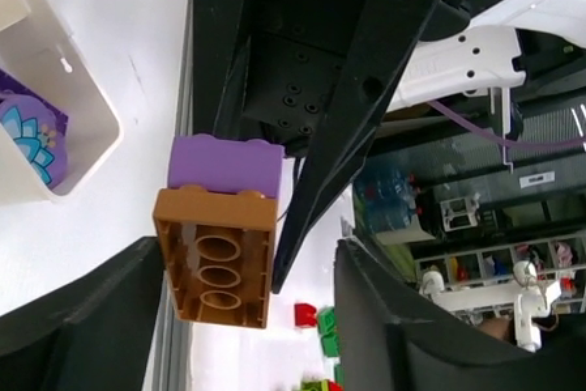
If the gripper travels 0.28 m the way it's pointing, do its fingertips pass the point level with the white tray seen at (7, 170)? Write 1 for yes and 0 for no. 1
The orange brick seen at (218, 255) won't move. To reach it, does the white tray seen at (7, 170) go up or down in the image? down
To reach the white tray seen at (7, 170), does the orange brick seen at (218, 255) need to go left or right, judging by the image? left
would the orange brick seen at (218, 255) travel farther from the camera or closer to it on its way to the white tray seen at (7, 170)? farther
